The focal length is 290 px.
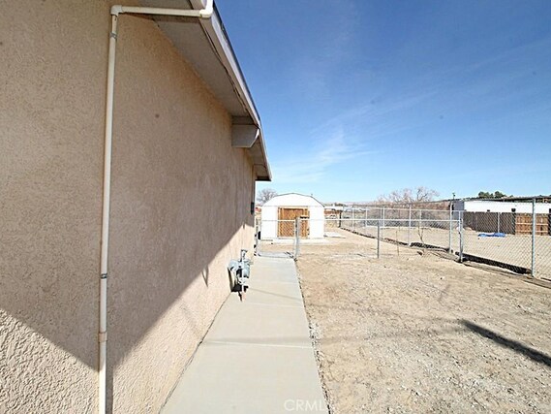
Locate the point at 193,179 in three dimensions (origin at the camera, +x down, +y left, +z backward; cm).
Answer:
(-27, 82, -291)

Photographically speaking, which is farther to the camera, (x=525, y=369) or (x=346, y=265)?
(x=346, y=265)

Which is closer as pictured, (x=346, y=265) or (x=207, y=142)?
(x=207, y=142)

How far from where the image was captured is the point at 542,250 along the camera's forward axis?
14674mm

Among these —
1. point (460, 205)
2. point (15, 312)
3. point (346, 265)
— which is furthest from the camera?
point (460, 205)

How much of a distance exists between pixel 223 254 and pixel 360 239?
17243mm

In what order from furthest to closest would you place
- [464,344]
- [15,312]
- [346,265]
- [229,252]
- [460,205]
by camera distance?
1. [460,205]
2. [346,265]
3. [229,252]
4. [464,344]
5. [15,312]

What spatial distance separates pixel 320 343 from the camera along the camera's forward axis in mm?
3717

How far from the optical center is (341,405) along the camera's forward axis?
2.52 m

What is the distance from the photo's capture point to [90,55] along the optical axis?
53.8 inches

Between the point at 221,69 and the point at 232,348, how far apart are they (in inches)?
118

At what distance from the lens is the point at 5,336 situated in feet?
3.18

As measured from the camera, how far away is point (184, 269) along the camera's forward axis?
274 centimetres

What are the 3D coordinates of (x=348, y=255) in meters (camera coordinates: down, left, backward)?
(1.99, -2.99, -11.91)

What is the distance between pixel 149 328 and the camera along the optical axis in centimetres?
203

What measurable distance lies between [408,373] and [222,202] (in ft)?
10.5

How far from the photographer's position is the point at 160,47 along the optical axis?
82.2 inches

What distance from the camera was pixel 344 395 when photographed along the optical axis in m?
2.68

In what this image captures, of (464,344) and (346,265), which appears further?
(346,265)

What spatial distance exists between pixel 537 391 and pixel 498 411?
0.66m

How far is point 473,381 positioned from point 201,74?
4.14m

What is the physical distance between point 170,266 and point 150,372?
0.76m

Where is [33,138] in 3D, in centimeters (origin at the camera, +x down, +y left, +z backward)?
(-25, 89, -107)
